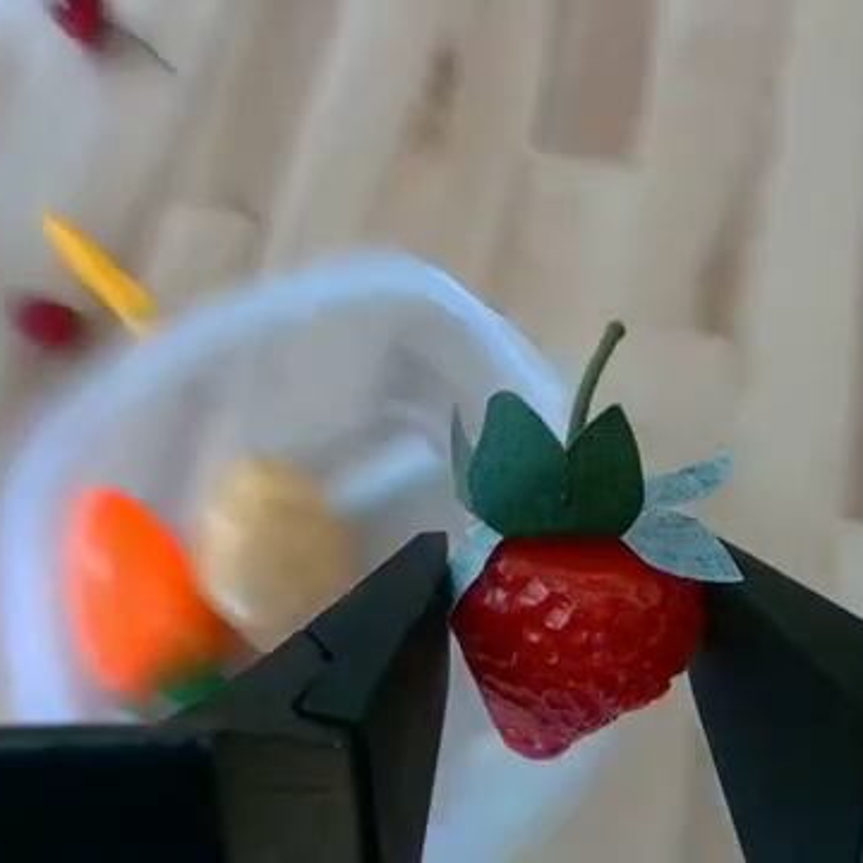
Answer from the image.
Input: If a visual-servo error is the red strawberry at (576, 622)'s pixel position minus the tan potato at (276, 574)'s, does the x part of that error point right or left?
[A] right
[B] left
Output: A
Input: If the red strawberry at (576, 622) had been mistakenly moved to exactly where the tan potato at (276, 574) is, which way would it need to go back in the image, left or right?
[A] left
[B] right
Output: B
